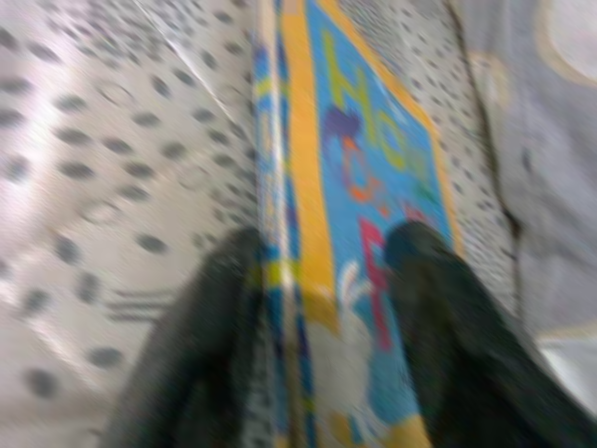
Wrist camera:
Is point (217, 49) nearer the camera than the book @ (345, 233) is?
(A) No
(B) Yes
(A)

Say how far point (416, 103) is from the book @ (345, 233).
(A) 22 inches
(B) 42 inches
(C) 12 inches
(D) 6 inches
(D)

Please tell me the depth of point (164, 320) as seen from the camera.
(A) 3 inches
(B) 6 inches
(A)

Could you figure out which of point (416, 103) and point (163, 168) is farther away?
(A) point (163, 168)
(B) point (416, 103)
(B)

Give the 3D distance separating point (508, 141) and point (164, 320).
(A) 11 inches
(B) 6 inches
(A)

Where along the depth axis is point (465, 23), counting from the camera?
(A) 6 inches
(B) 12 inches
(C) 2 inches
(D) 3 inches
(B)

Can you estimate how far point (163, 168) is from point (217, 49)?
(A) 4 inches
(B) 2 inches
(B)

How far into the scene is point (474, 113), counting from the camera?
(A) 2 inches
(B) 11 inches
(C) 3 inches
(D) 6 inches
(B)

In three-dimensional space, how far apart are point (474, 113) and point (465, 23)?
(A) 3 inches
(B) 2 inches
(A)

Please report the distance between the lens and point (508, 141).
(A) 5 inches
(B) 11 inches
(B)

